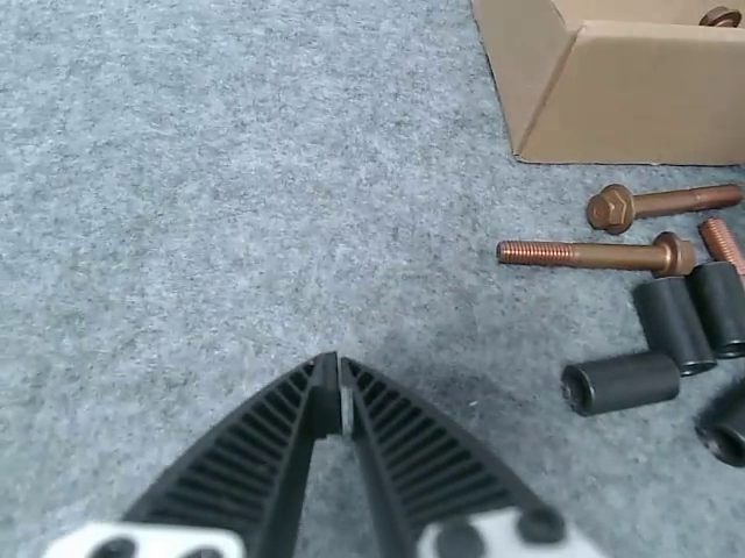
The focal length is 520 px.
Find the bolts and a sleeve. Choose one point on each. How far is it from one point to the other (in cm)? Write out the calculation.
Bolts: at (594, 251), depth ≈ 20.8 cm
Sleeve: at (617, 381), depth ≈ 17.7 cm
Gap across the image ≈ 4.6 cm
Depth gap = 20.8 - 17.7 = 3.1 cm
Distance = √(gap across the image² + depth gap²) = √(4.6² + 3.1²) = 5.5 cm
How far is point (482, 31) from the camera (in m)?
0.272
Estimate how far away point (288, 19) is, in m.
0.273
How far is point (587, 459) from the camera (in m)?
0.180
